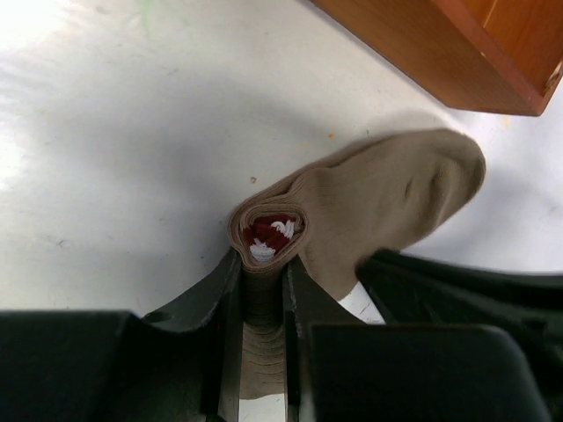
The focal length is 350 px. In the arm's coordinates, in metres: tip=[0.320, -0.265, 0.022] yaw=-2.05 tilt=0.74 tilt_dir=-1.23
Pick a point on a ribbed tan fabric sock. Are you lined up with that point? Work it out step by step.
Ribbed tan fabric sock: at (382, 193)
Going straight down, the gripper lands at: (251, 241)
Gap right in the picture: about 0.069 m
Gap up in the picture: about 0.017 m
Picture right, in the arm's axes = (cos(yaw), sin(yaw)) = (cos(-2.05), sin(-2.05)) = (-0.461, -0.887)
Picture up, in the arm's axes = (-sin(yaw), cos(yaw)) = (0.887, -0.461)
Move = gap right * picture right + gap up * picture up = 0.069 * (-0.461, -0.887) + 0.017 * (0.887, -0.461) = (-0.017, -0.069) m
Target = tip + move = (0.320, -0.265) + (-0.017, -0.069) = (0.303, -0.334) m
Length of the move = sqrt((-0.017)^2 + (-0.069)^2) = 0.071 m
Lined up (within 0.02 m)? 0.071 >= 0.02, so no
